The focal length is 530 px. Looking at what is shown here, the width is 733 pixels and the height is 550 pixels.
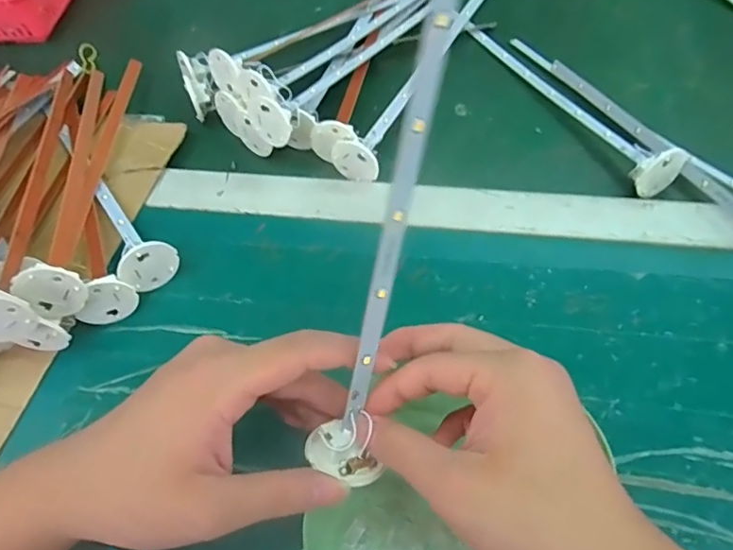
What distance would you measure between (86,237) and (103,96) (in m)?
0.175

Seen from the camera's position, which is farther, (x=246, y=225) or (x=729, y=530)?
(x=246, y=225)

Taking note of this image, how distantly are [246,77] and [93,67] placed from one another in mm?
200

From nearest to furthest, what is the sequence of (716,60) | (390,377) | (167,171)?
(390,377)
(167,171)
(716,60)

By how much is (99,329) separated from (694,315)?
383mm

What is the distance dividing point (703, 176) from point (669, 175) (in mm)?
21

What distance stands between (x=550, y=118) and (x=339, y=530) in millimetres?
352

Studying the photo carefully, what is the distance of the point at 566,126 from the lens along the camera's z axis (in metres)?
0.433

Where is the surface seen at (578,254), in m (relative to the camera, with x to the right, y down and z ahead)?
(0.144, -0.014, 0.359)

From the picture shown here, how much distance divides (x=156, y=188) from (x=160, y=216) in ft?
0.096

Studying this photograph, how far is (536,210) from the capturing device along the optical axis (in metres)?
0.379

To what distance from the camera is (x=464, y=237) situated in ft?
1.219

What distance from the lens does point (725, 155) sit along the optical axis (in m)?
0.413

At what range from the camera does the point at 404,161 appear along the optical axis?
0.619 ft

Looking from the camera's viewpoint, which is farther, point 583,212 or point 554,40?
point 554,40

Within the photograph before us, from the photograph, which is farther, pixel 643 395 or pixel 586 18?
pixel 586 18

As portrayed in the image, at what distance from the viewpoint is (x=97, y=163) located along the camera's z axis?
1.359 ft

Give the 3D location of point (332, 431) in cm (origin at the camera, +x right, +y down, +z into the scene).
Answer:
(-1.5, 7.2, 24.2)

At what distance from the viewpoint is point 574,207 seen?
380 mm

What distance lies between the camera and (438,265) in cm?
36.0

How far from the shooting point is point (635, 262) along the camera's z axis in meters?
0.352

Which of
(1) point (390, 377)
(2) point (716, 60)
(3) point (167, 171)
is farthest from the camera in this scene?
(2) point (716, 60)

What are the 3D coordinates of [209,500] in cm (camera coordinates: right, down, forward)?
(-6.1, 8.8, 20.6)
